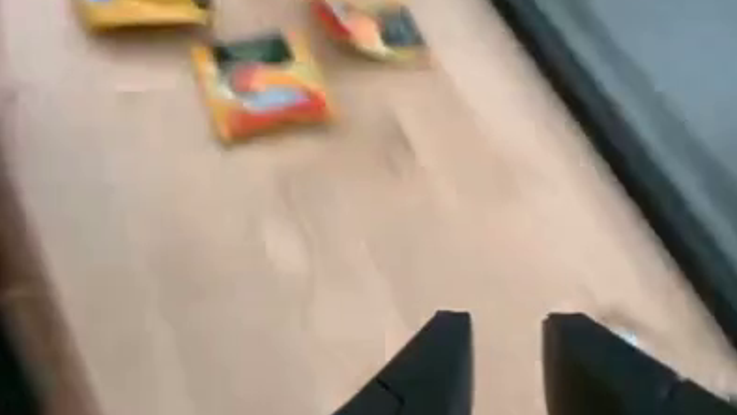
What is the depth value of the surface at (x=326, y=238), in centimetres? 29.4 centimetres
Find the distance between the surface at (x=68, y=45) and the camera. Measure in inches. 13.6 inches
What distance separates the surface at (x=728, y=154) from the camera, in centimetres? 165.5 centimetres
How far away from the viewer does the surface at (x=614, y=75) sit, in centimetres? 178.8 centimetres
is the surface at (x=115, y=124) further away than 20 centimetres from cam Yes
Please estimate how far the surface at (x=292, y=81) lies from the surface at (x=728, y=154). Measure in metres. 1.717 metres
